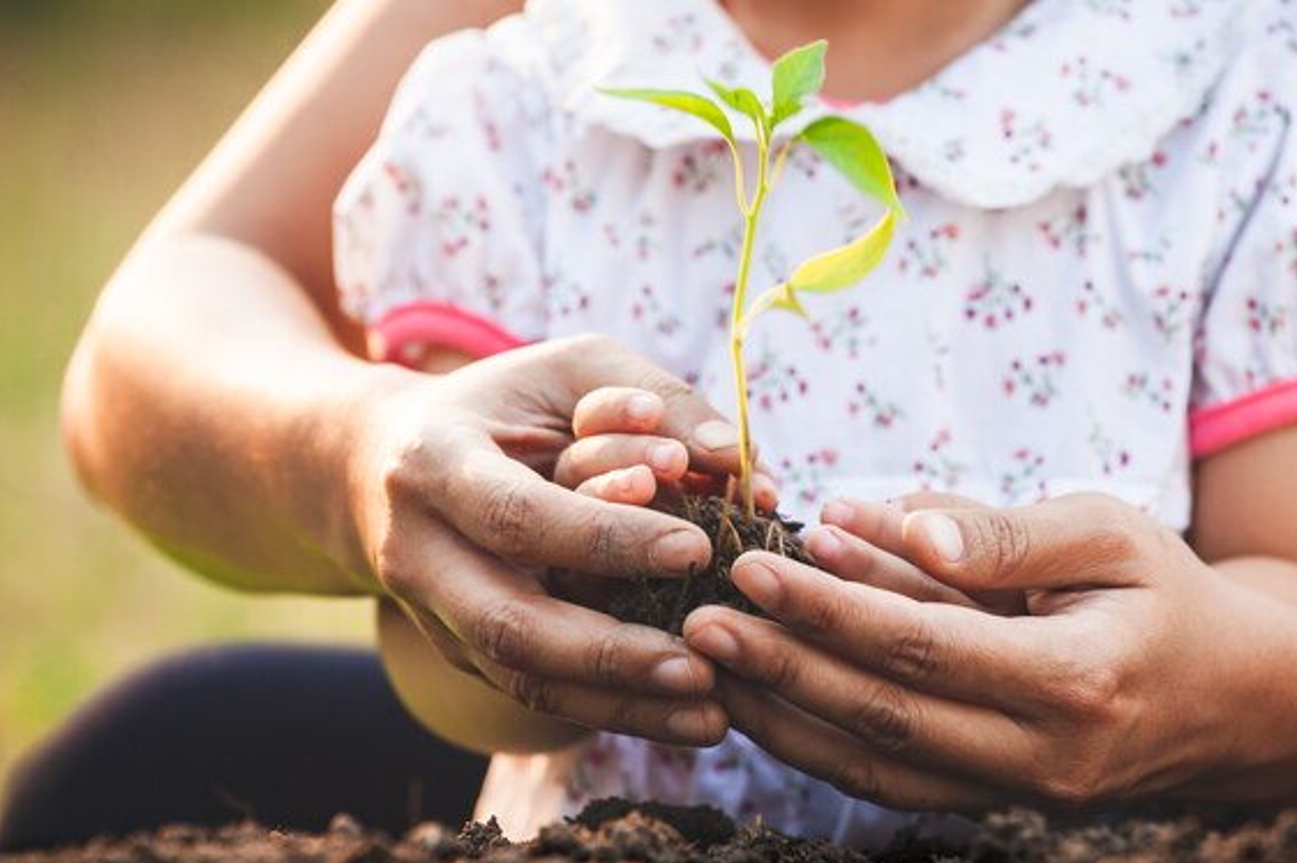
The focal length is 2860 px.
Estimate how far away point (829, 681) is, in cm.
76.6
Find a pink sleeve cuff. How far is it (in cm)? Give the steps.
Position in the image: (437, 333)
Edge pixels: (370, 333), (529, 342)
Apparent size = √((529 - 370)² + (342 - 333)²) = 159 px
Physical size ≈ 5.5 cm
Depth = focal length × physical size / apparent size = 2860 × 5.5 / 159 = 98.9 cm
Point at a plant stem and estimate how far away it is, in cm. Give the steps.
Position in the image: (737, 331)
Edge pixels: (746, 515), (760, 132)
Apparent size = √((760 - 746)² + (515 - 132)²) = 383 px
Physical size ≈ 10.2 cm
Depth = focal length × physical size / apparent size = 2860 × 10.2 / 383 = 76.2 cm
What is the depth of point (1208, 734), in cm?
84.1
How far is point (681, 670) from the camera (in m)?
0.758
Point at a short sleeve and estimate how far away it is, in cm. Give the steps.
Position in the image: (448, 208)
Edge pixels: (421, 349), (478, 33)
Apparent size = √((478 - 421)² + (349 - 33)²) = 321 px
Physical size ≈ 11.3 cm
Depth = focal length × physical size / apparent size = 2860 × 11.3 / 321 = 100.7 cm
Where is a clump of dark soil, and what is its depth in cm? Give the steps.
Position in the image: (716, 575)
Edge pixels: (619, 619), (783, 518)
Apparent size = √((783 - 619)² + (619 - 518)²) = 193 px
Physical size ≈ 5.3 cm
Depth = focal length × physical size / apparent size = 2860 × 5.3 / 193 = 78.5 cm
